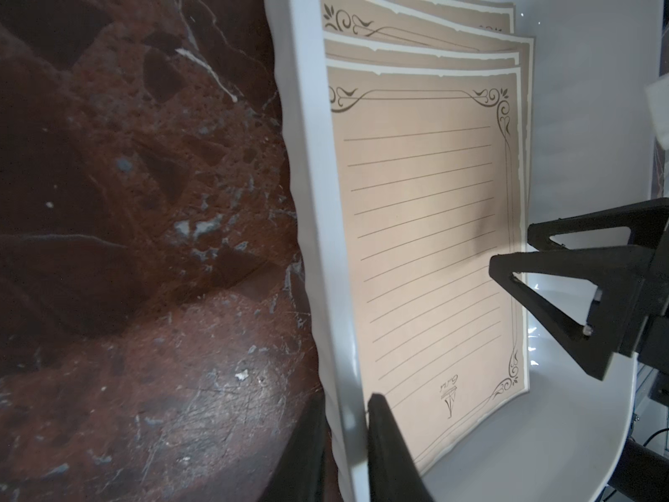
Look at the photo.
depth diff the surface at (454, 402) - the surface at (291, 382):
5.0cm
depth diff the surface at (463, 465) - the surface at (43, 382):
9.3cm
depth diff the surface at (349, 21) - the surface at (131, 201):
2.3cm
the surface at (226, 238) distance to camera:
13.4cm
spatial distance the surface at (349, 21) to the surface at (454, 402):
23.8cm
